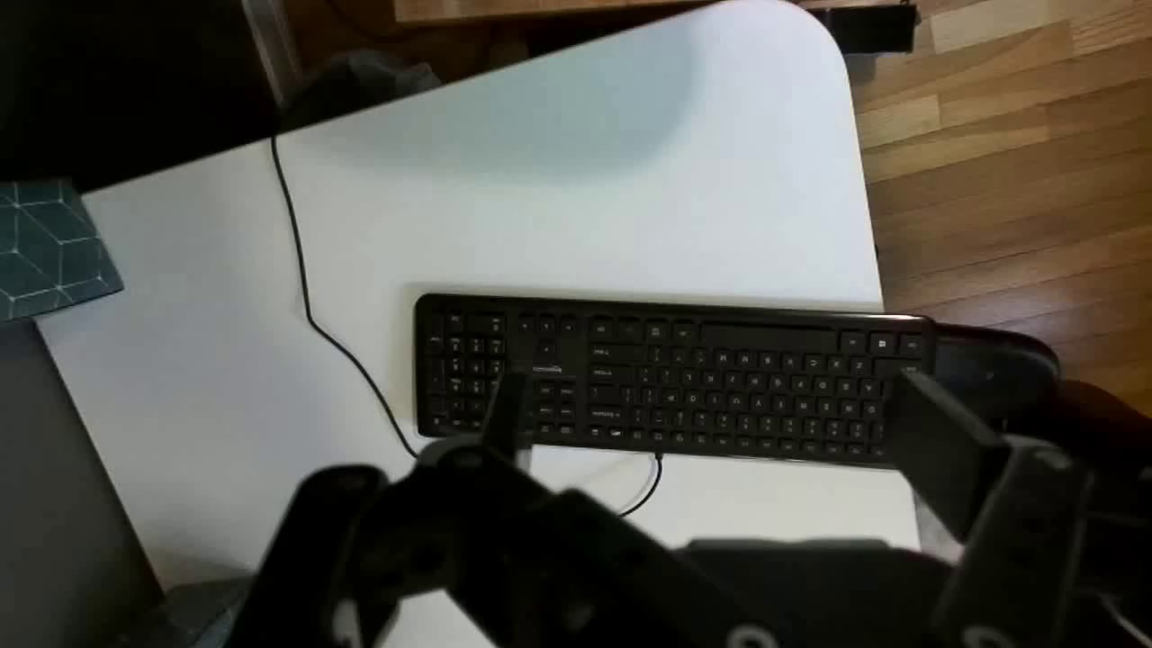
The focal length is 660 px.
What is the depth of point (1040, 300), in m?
1.244
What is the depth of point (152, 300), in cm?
64.5
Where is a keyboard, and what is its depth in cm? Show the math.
Position in the image: (658, 376)
Edges: (668, 452), (675, 305)
Apparent span = sqrt((675 - 668)**2 + (452 - 305)**2) = 147 px
True span ~ 13.4 cm
Depth = focal length * true span / apparent span = 660 * 13.4 / 147 = 60.2 cm
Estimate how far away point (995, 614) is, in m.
0.073
